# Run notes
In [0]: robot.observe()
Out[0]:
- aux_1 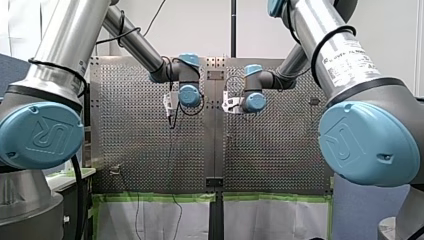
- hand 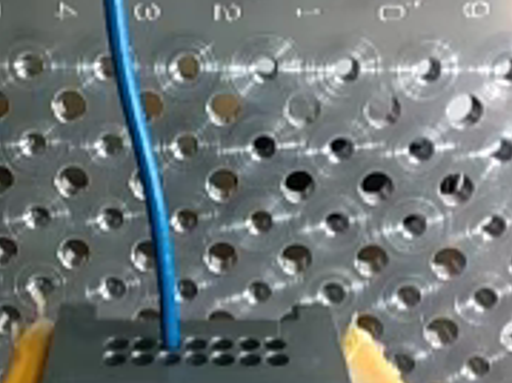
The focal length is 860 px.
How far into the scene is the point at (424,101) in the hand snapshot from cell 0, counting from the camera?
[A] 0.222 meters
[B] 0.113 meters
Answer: A
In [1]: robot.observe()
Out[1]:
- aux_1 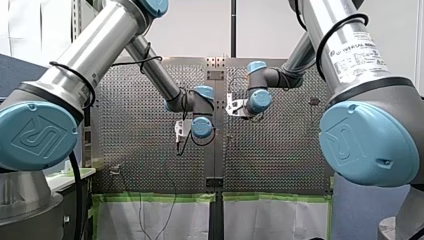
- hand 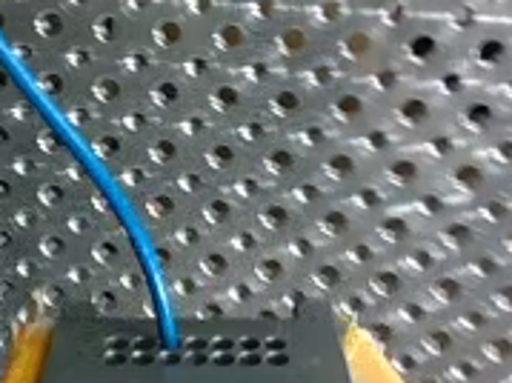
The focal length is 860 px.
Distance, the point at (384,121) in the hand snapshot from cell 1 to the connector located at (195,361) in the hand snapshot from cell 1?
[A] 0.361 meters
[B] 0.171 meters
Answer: B
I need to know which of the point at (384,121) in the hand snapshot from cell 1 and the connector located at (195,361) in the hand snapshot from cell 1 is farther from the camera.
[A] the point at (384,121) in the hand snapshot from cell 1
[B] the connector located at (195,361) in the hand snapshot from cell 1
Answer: A
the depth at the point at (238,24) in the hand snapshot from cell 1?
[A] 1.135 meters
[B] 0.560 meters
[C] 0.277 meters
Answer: C
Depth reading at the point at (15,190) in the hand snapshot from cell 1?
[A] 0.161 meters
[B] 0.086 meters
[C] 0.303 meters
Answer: C
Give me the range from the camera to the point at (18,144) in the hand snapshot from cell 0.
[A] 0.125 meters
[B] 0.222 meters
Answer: B
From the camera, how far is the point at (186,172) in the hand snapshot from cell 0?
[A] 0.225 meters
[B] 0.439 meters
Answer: A
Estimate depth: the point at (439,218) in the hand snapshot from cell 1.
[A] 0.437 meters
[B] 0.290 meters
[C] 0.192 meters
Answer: B
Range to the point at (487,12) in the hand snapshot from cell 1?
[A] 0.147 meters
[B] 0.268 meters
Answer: B
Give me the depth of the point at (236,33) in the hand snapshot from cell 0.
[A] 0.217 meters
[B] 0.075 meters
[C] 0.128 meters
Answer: A
